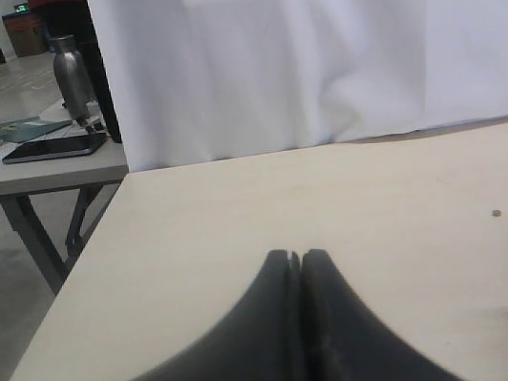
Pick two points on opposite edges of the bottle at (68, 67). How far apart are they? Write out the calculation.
Actual size ~ 16.6 cm
Endpoints: (58, 37), (86, 118)
Apparent size = sqrt((86 - 58)**2 + (118 - 37)**2) = 86 px
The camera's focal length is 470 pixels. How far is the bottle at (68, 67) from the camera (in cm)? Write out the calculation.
Depth = focal length * actual size / apparent size = 470 * 16.6 / 86 = 90.7 cm
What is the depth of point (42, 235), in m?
1.05
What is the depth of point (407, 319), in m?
0.37
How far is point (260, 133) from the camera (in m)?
0.67
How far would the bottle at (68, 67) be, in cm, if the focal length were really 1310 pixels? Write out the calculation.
Depth = focal length * actual size / apparent size = 1310 * 16.6 / 86 = 252.9 cm
